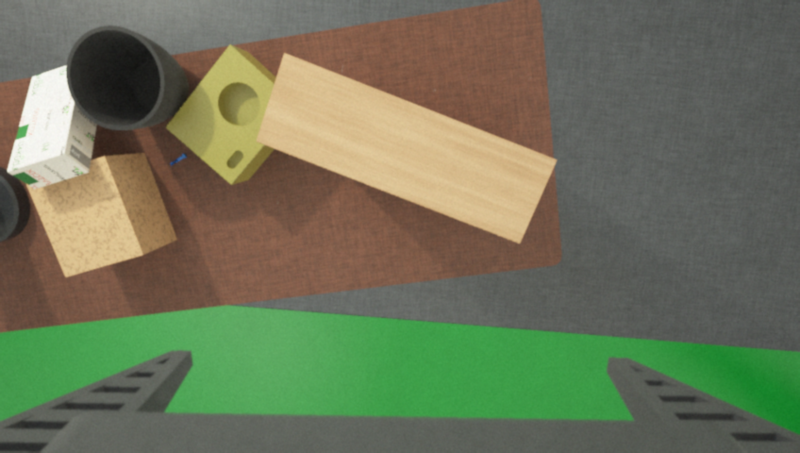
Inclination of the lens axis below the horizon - 79 deg
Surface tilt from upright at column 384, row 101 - 90 deg
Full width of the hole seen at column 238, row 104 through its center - 42 mm
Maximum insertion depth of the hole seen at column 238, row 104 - 14 mm
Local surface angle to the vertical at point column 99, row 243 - 90 deg
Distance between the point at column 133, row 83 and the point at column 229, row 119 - 124 mm
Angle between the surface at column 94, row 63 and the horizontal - 83 deg
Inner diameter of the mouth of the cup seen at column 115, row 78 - 85 mm
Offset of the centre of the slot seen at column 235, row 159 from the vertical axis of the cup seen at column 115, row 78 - 121 mm
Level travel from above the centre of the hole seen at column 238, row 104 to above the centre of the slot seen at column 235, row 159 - 54 mm
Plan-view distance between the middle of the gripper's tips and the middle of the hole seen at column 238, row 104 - 194 mm
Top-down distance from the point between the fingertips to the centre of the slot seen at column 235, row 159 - 186 mm
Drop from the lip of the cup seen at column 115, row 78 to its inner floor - 78 mm
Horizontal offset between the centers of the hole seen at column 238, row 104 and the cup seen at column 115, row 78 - 104 mm
